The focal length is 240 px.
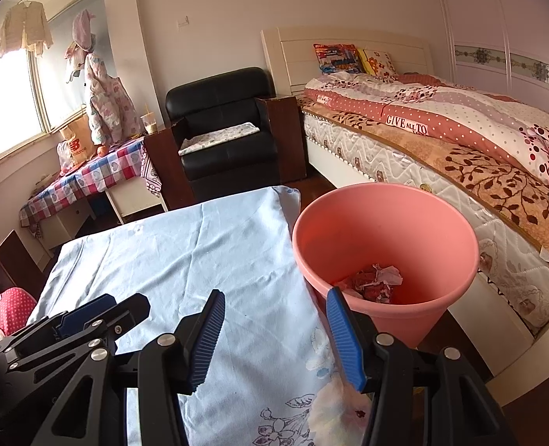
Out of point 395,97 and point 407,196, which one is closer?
point 407,196

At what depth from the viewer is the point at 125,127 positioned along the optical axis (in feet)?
4.963

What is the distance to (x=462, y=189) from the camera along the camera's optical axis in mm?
419

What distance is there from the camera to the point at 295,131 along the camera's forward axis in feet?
4.419

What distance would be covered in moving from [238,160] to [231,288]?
1.158 meters

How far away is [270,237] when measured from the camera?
33.0 centimetres

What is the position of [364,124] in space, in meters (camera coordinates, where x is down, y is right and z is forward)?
(-0.354, 0.318, 0.766)

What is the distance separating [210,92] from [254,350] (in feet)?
5.986

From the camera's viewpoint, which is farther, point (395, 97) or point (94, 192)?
point (94, 192)

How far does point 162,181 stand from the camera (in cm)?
133.1

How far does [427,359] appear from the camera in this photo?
2.44 inches

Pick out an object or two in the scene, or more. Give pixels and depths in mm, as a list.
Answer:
- pink bin [386,248]: 377 mm

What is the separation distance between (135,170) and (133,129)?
546 millimetres

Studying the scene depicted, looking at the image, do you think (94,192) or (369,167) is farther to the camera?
(94,192)

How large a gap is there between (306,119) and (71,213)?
1.878 m

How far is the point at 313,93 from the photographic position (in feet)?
4.184

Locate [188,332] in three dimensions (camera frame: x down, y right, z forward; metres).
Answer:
(0.041, -0.032, 0.080)

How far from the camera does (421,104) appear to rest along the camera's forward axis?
59.1 centimetres
